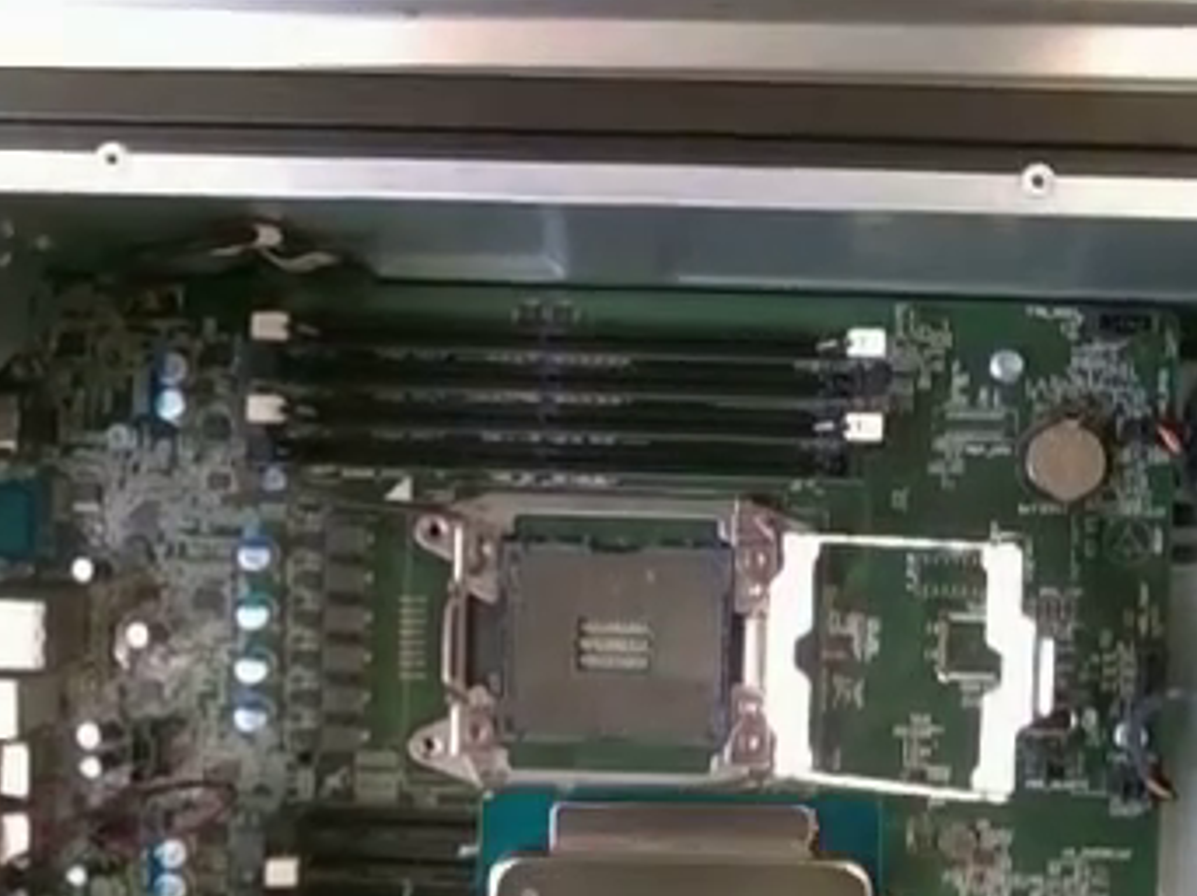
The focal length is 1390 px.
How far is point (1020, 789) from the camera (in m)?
0.359
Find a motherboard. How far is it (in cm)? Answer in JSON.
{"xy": [446, 586], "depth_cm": 35.7}
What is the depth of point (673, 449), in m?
0.355
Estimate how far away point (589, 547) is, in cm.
35.5
